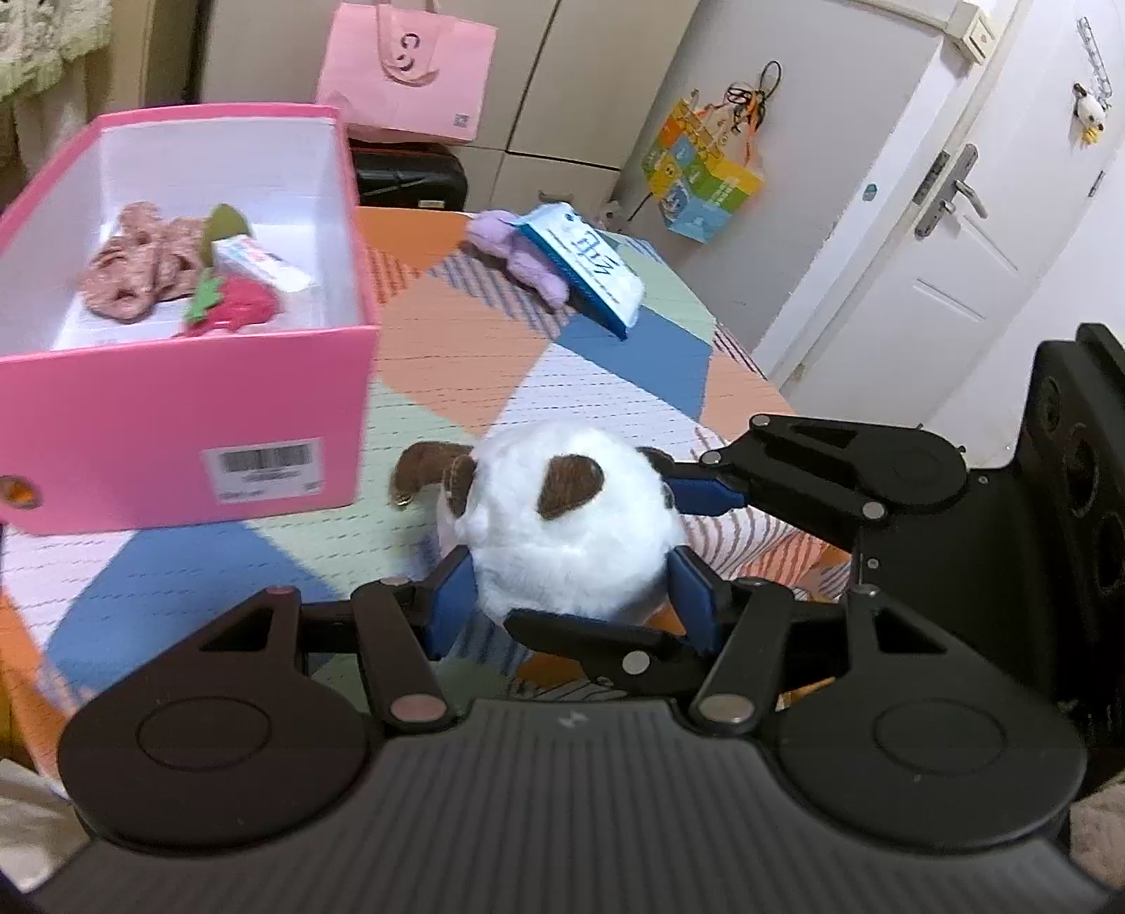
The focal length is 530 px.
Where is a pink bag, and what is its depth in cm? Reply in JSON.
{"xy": [404, 74], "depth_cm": 75.6}
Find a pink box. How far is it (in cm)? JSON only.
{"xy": [123, 423], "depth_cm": 13.8}
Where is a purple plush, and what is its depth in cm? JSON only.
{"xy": [490, 233], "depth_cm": 40.8}
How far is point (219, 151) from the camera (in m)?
0.290
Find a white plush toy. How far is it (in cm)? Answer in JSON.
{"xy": [568, 522], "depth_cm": 14.4}
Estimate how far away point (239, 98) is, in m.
0.711
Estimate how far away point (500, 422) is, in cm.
31.5
